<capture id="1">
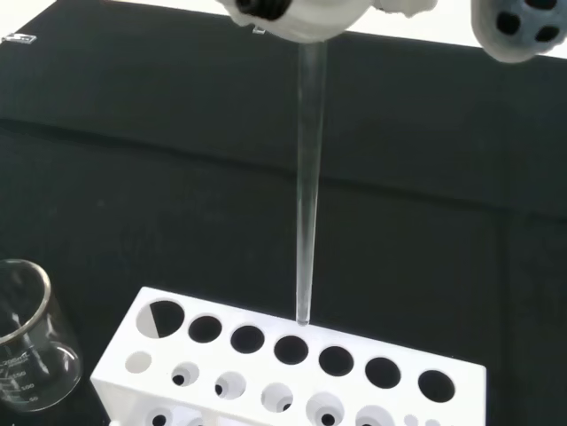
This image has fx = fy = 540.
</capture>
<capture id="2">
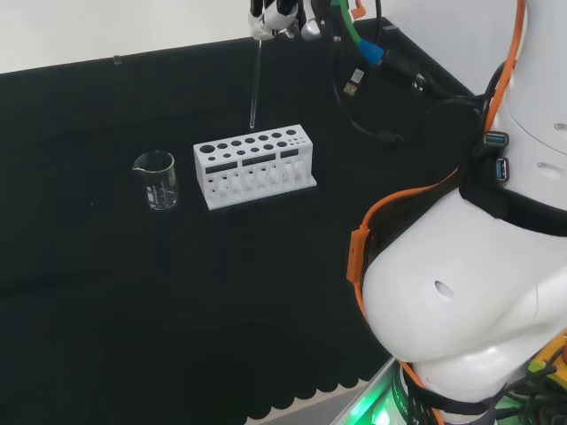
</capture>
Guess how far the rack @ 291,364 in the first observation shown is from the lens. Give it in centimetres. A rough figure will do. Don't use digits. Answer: Thirty-five centimetres
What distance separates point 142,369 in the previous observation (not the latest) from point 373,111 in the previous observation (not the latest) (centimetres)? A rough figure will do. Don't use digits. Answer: Forty-five centimetres
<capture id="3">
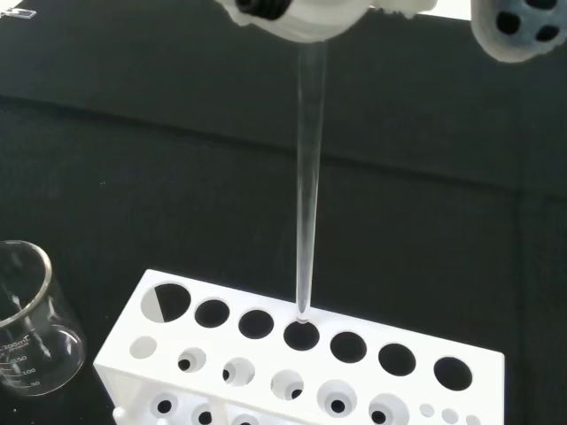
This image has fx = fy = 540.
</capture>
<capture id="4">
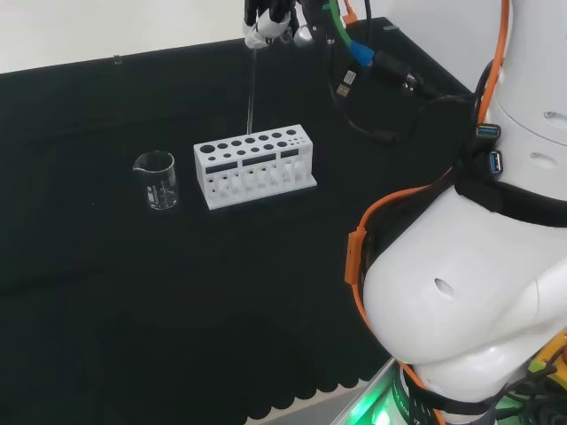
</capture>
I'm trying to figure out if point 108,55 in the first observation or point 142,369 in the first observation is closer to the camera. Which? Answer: Point 142,369 in the first observation
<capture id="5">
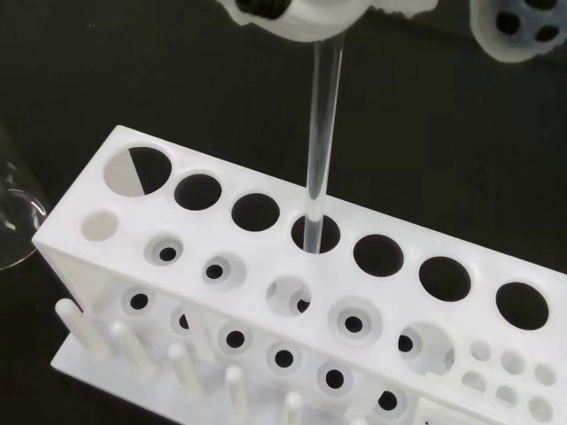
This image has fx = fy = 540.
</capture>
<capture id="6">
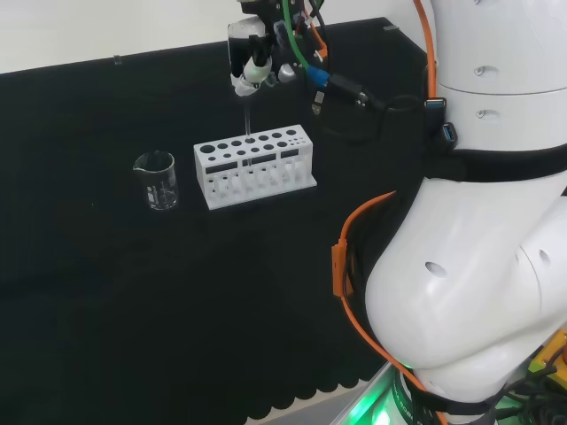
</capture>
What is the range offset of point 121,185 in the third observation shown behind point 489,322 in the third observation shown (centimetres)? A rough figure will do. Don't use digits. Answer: Eleven centimetres
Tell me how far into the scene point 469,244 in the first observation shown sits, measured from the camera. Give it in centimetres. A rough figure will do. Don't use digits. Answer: Fifty-two centimetres
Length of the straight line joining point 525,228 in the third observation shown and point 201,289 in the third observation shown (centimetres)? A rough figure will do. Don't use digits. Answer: Thirty-one centimetres
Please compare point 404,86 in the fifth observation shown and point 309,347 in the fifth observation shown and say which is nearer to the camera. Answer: Point 309,347 in the fifth observation shown
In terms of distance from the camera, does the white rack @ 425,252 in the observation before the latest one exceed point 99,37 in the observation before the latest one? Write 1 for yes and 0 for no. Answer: 0
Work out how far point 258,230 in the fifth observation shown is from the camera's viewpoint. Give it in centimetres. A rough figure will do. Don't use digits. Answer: Thirty-four centimetres
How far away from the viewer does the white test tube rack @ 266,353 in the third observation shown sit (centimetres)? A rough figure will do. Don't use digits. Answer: Thirty-two centimetres
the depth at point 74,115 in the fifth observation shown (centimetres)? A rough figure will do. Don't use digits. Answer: Thirty-nine centimetres
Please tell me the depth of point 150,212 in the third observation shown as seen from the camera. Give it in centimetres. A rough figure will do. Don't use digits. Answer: Fifty-two centimetres
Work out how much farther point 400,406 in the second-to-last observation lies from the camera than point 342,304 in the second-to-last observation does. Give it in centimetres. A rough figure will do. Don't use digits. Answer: Five centimetres
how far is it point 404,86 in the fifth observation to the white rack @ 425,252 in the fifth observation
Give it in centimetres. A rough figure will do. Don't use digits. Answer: Twenty-one centimetres
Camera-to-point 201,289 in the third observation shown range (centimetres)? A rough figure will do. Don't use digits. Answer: Thirty-five centimetres
